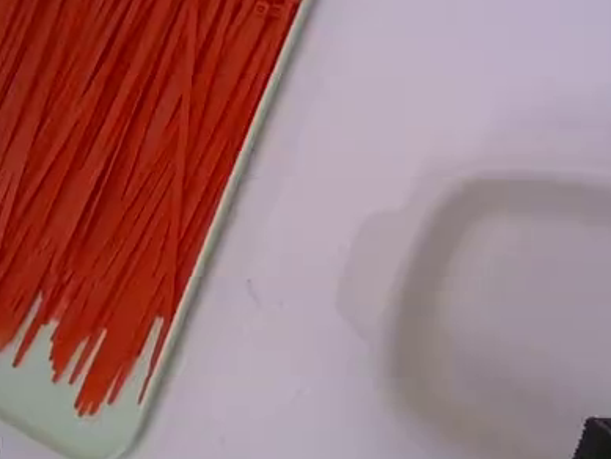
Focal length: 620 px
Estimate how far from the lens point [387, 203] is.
339 mm
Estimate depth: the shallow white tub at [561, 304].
302 mm
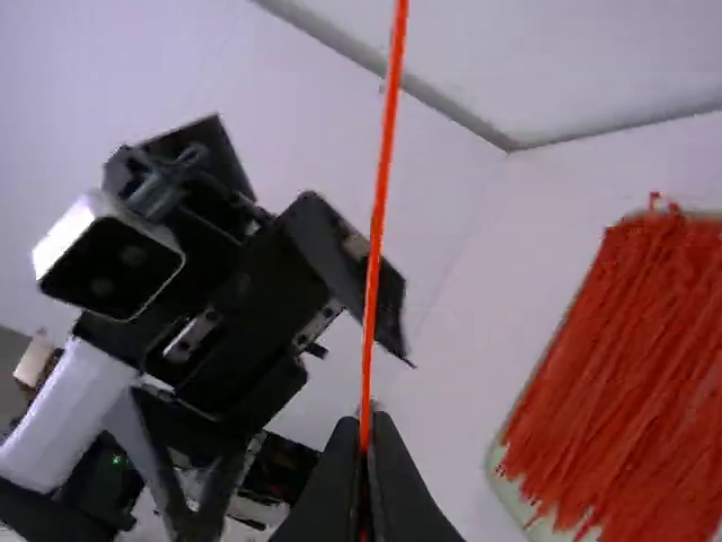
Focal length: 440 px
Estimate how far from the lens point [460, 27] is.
638 mm
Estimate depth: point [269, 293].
211 mm
